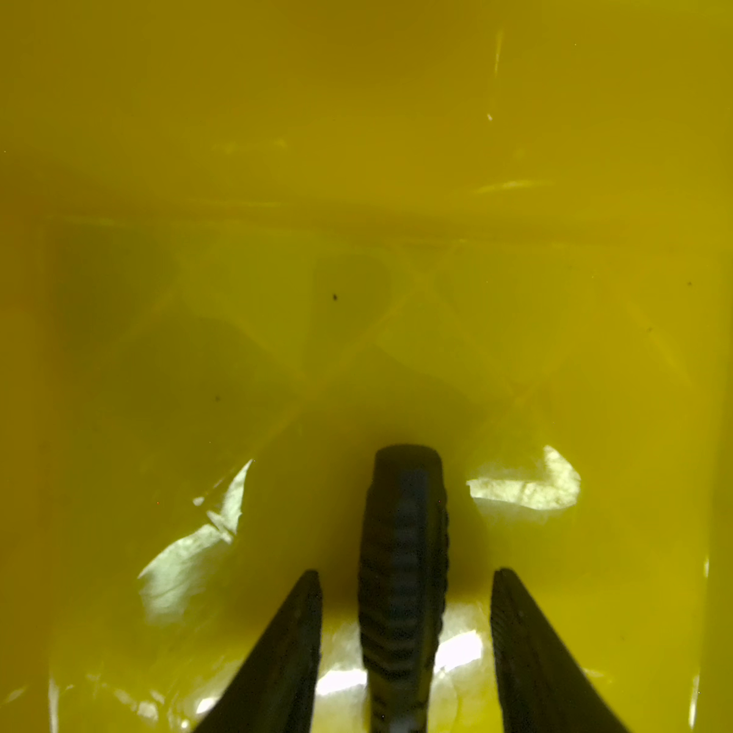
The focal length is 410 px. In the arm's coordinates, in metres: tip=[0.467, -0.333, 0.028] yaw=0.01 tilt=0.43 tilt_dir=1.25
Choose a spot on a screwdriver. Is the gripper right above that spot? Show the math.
Screwdriver: pixel (403, 559)
Where the gripper would land: (412, 598)
Gap right in the image ~ -0.004 m
Gap up in the image ~ 0.016 m
Image right, in the arm's axes = (cos(yaw), sin(yaw)) = (cos(0.01), sin(0.01)) = (1.000, 0.010)
Image up, in the arm's axes = (-sin(yaw), cos(yaw)) = (-0.010, 1.000)
Move = gap right * image right + gap up * image up = -0.004 * (1.000, 0.010) + 0.016 * (-0.010, 1.000) = (-0.004, 0.016) m
New position = tip + move = (0.467, -0.333) + (-0.004, 0.016) = (0.463, -0.317) m
Distance to move = sqrt((-0.004)**2 + 0.016**2) = 0.016 m
Lined up (within 0.02 m)? 0.016 < 0.02, so yes
